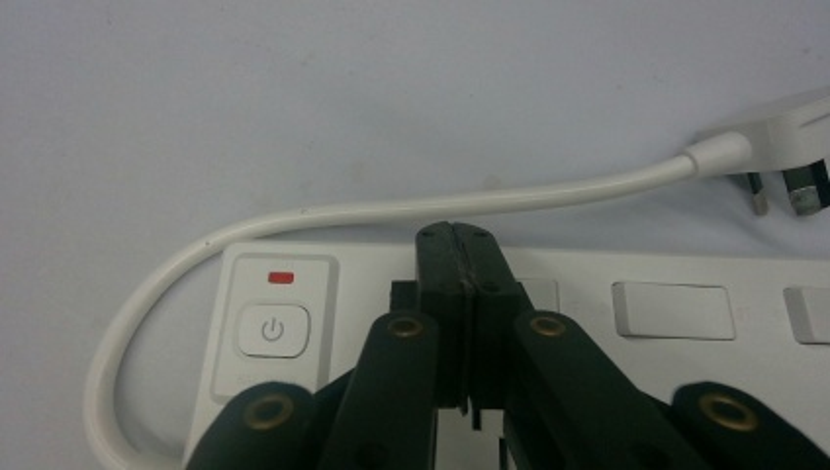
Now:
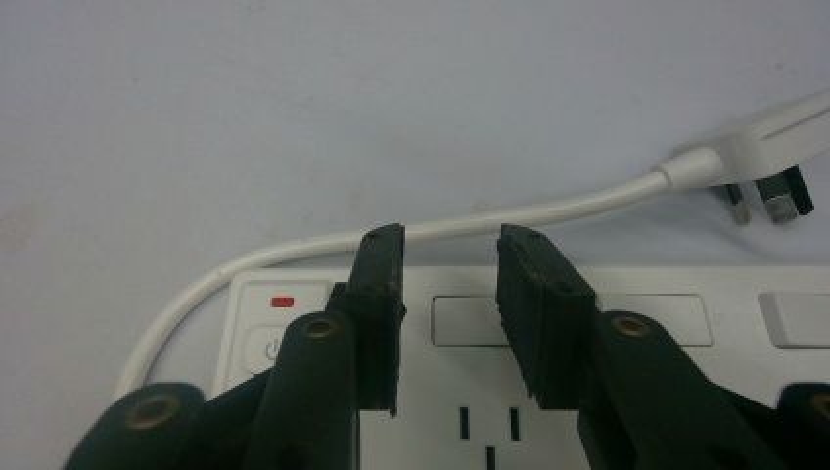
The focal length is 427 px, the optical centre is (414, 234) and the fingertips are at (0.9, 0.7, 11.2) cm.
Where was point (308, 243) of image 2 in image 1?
[306, 215]
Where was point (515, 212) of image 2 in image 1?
[528, 192]
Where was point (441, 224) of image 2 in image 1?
[450, 200]
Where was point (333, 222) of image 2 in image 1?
[333, 192]
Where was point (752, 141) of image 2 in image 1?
[789, 128]
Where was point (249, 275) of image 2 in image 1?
[243, 246]
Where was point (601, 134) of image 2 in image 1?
[621, 113]
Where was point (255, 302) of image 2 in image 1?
[250, 277]
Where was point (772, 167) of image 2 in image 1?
[805, 157]
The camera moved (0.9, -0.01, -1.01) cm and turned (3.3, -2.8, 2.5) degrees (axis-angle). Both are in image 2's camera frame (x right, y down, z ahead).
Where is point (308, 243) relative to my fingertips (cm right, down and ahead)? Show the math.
Same point in image 1: (306, 215)
Lens distortion: small
Corrected for the turn = (306, 215) rotated by (-3.3, 2.8, -2.5) degrees = (328, 244)
Parallax in x = 328 - 308 = 20 px
Pixels from centre = 328 - 414 = -86 px
Depth = (focal length · move right - pixels from centre · move ahead) / parallax = (427 · 0.9 - (-86) · (-1.01)) / 20 = (384.3 - 86.86) / 20 = 297.44 / 20 = 14.9 cm
Right of the camera = (x - centre x) · depth / focal length = (308 - 414) · 14.9 / 427 = -3.7 cm
Down from the camera = (y - centre y) · depth / focal length = (243 - 234) · 14.9 / 427 = 0.3 cm
Offset = (right, down, depth) - fingertips = (-3.7, 0.3, 14.9) - (0.9, 0.7, 11.2) = (-4.6, -0.4, 3.7) cm
Between the fingers? no
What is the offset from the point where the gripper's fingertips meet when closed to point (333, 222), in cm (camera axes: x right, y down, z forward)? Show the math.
Same point in image 1: (333, 192)
Lens distortion: small
Corrected for the turn = (333, 192) rotated by (-3.3, 2.8, -2.5) degrees = (354, 220)
Parallax in x = 354 - 333 = 21 px
Pixels from centre = 354 - 414 = -60 px
Depth = (focal length · move right - pixels from centre · move ahead) / parallax = (427 · 0.9 - (-60) · (-1.01)) / 21 = (384.3 - 60.6) / 21 = 323.7 / 21 = 15.4 cm
Right of the camera = (x - centre x) · depth / focal length = (333 - 414) · 15.4 / 427 = -2.9 cm
Down from the camera = (y - centre y) · depth / focal length = (222 - 234) · 15.4 / 427 = -0.4 cm
Offset = (right, down, depth) - fingertips = (-2.9, -0.4, 15.4) - (0.9, 0.7, 11.2) = (-3.8, -1.1, 4.2) cm
Between the fingers? no
